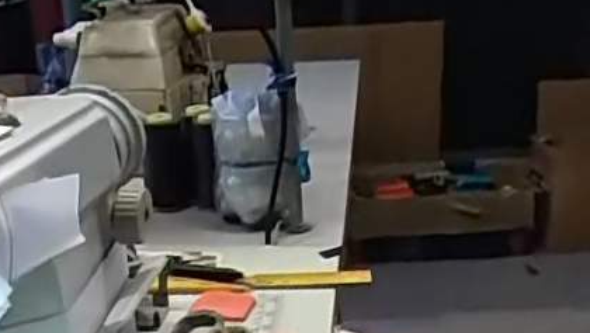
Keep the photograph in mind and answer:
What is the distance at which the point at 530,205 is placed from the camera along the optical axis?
2693 mm

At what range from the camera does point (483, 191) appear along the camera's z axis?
8.926 ft

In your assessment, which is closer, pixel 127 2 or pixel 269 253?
pixel 269 253

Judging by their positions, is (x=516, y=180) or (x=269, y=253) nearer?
(x=269, y=253)

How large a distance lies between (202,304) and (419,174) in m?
2.210

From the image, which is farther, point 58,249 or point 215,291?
point 215,291

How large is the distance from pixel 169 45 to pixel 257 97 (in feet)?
1.143

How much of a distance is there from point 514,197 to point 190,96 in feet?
5.828

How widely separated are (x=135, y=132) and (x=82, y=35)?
1.702 ft

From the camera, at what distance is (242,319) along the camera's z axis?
2.275ft

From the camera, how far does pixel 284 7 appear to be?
0.828m

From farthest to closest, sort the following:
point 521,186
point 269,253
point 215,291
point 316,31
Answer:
point 521,186, point 316,31, point 269,253, point 215,291

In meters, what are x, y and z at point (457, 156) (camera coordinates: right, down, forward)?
(0.583, -0.035, 2.927)

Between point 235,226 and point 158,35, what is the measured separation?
384 mm

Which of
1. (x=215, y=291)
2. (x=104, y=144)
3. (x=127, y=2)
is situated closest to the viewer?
(x=104, y=144)

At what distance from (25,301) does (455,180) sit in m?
2.427

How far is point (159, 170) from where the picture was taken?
1014 mm

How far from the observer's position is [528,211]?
270.4 cm

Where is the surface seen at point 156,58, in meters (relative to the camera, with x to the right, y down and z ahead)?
(-0.196, -0.153, 1.136)

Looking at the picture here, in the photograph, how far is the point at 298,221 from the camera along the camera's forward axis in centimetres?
91.2

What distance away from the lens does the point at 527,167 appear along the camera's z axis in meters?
2.821

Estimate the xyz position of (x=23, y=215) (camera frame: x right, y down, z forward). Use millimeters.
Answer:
(-145, 26, 427)

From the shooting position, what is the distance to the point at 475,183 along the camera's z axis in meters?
2.778
